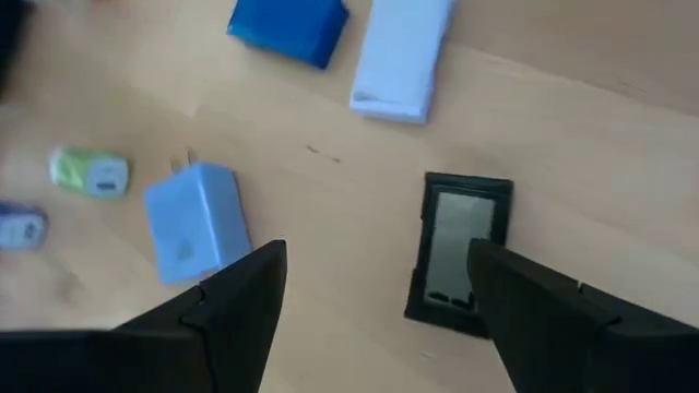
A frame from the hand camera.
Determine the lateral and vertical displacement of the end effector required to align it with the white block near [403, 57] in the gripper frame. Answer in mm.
right 14 and up 58
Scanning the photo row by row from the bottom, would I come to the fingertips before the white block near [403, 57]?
yes
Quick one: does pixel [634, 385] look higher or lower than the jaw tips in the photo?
lower
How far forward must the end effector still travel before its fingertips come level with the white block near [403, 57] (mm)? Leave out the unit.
73
